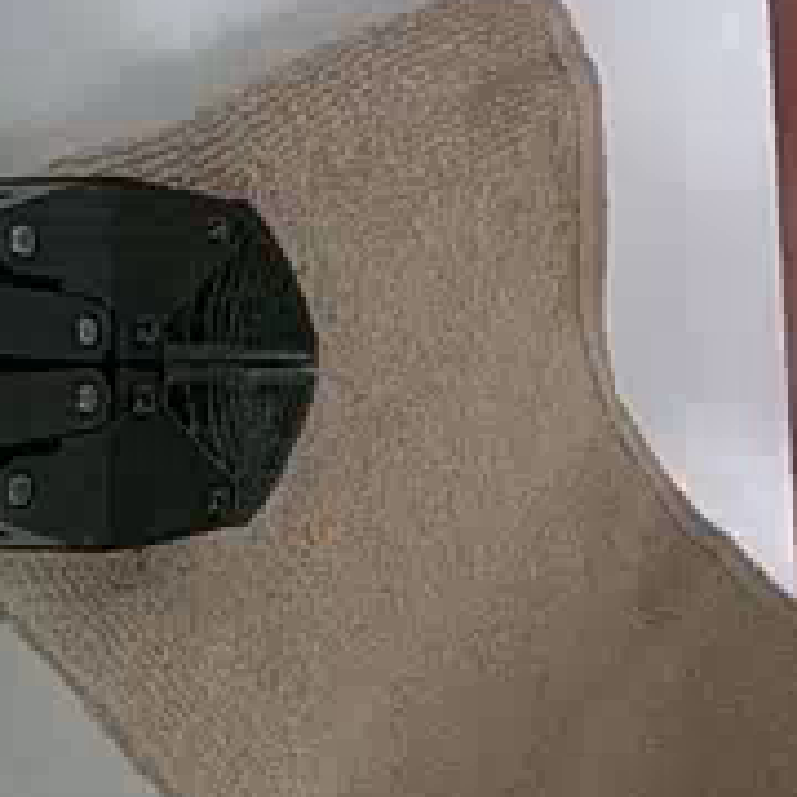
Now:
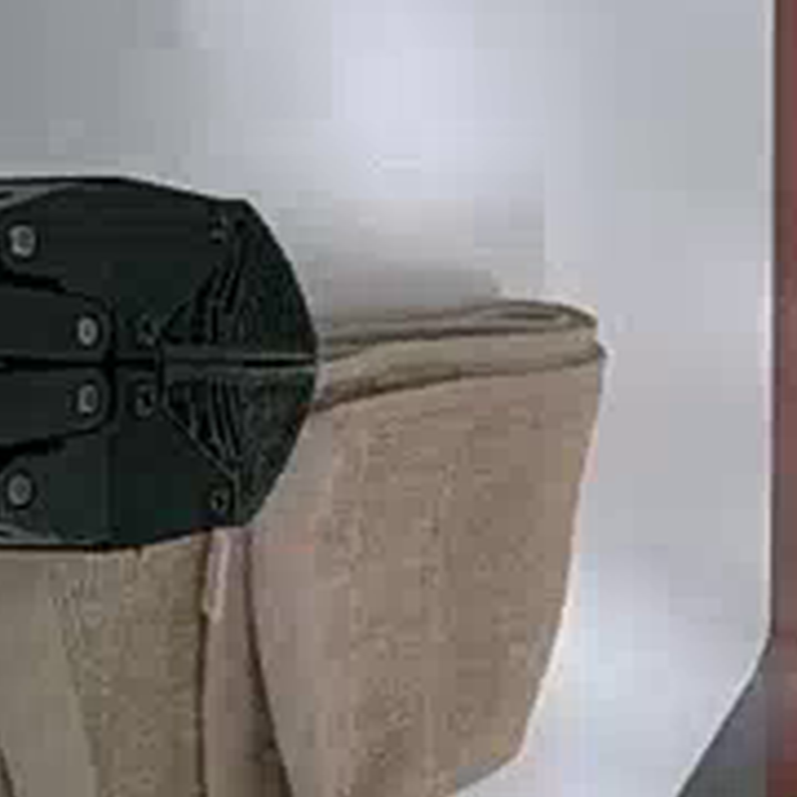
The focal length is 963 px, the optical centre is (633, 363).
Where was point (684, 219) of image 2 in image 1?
[695, 364]
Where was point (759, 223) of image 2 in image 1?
[773, 371]
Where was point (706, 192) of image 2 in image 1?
[717, 334]
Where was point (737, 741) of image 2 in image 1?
out of view
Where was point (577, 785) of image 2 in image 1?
out of view
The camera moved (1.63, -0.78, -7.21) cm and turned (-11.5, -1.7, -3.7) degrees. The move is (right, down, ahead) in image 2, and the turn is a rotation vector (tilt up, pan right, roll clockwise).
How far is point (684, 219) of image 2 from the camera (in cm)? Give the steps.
Same point in image 1: (695, 364)
Lens distortion: small
With the camera's turn undone = (695, 364) rotated by (11.5, 1.7, 3.7) degrees = (732, 173)
Shift in x = 732 - 684 = 48 px
Pixels from centre = 732 - 633 = 99 px
Depth = (focal length * move right - pixels from centre * move ahead) / shift = (963 * 1.63 - 99 * (-7.21)) / 48 = (1569.69 - (-713.79)) / 48 = 2283.48 / 48 = 47.6 cm
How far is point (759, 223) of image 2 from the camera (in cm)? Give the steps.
Same point in image 1: (773, 371)
Lens distortion: small
With the camera's turn undone = (773, 371) rotated by (11.5, 1.7, 3.7) degrees = (811, 185)
Shift in x = 811 - 759 = 52 px
Pixels from centre = 811 - 633 = 178 px
Depth = (focal length * move right - pixels from centre * move ahead) / shift = (963 * 1.63 - 178 * (-7.21)) / 52 = (1569.69 - (-1283.38)) / 52 = 2853.07 / 52 = 54.9 cm
